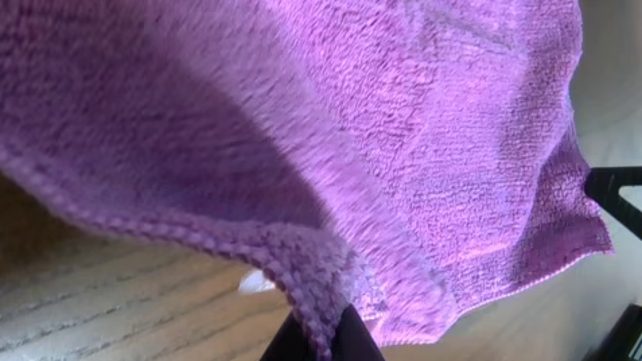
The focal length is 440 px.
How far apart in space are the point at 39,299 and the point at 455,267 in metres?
0.17

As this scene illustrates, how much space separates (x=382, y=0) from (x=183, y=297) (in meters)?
0.12

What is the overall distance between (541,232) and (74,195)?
0.24 m

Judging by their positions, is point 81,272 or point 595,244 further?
point 595,244

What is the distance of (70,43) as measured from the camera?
9.7cm

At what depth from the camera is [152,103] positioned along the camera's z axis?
109 mm

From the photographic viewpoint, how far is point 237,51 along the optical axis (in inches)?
4.80

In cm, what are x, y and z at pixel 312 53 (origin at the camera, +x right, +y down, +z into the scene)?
(-0.3, -4.1, 14.1)

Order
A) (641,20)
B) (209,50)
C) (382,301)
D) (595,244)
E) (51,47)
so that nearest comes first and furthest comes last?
(51,47) → (209,50) → (382,301) → (595,244) → (641,20)

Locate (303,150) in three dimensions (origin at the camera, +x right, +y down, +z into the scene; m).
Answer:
(-0.006, -0.010, 0.139)

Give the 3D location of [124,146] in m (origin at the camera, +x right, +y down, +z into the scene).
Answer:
(-0.048, -0.008, 0.106)

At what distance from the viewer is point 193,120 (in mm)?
116

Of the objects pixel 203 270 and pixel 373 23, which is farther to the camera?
pixel 373 23

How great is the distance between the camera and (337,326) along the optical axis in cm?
8.1

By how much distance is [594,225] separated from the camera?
0.25 m

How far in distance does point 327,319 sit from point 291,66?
0.266 feet

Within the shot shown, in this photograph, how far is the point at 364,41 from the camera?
0.502 ft

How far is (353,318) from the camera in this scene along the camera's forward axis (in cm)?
8.4

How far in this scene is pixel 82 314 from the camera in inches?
4.34

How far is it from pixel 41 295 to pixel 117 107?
48mm

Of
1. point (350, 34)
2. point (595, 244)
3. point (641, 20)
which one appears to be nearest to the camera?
point (350, 34)

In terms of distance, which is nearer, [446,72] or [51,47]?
[51,47]

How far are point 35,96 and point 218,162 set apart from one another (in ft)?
0.15
